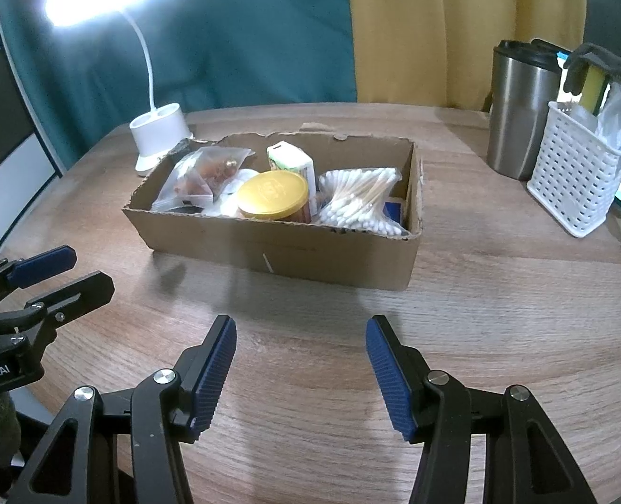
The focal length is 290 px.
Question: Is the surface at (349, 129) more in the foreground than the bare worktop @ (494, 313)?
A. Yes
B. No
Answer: B. No

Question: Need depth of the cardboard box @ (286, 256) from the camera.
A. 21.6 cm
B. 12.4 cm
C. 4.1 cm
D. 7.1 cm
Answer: A. 21.6 cm

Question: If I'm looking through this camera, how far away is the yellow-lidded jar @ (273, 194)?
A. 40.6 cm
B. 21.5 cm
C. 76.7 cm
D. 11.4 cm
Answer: B. 21.5 cm

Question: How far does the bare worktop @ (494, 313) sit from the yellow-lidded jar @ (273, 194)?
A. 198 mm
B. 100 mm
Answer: A. 198 mm

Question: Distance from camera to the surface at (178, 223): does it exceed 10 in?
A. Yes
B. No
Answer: B. No

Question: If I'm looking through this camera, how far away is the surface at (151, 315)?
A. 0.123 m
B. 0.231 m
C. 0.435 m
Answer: B. 0.231 m

